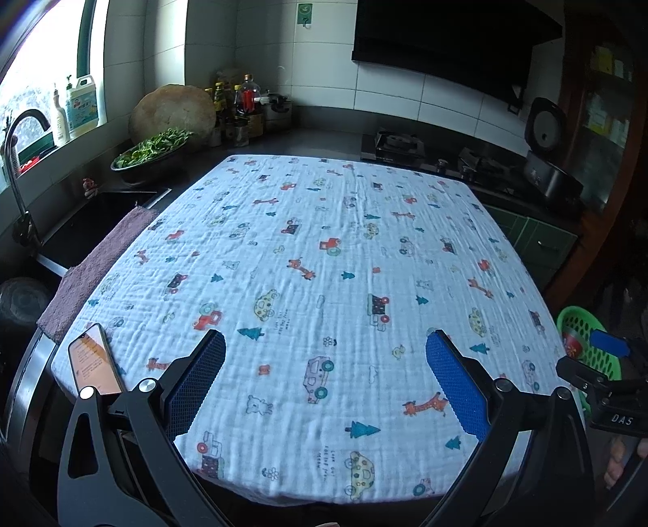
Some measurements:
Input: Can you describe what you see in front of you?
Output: I see a kitchen with a white patterned cloth spread over a central surface, a phone lying on it, a sink by the window, and my two grippers in the foreground.
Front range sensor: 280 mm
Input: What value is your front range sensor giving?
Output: 280 mm
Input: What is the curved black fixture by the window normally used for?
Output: It is a faucet, used to run water into the sink.
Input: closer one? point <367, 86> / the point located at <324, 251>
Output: The point located at <324, 251>.
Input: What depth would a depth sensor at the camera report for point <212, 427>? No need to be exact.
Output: Approximately 185 mm.
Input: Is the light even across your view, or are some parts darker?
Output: Uneven, with dark edges and corners
